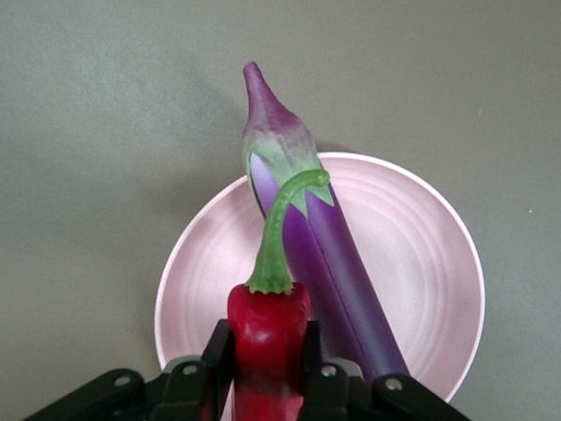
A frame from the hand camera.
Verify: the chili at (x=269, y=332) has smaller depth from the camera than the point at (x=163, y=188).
Yes.

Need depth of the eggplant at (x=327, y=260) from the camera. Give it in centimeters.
18 cm.

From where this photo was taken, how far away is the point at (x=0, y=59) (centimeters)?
21 cm.

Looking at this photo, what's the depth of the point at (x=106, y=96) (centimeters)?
21 cm.

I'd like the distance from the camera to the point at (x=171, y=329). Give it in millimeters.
214 mm.

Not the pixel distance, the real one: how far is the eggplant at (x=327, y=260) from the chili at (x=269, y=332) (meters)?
0.06 m.

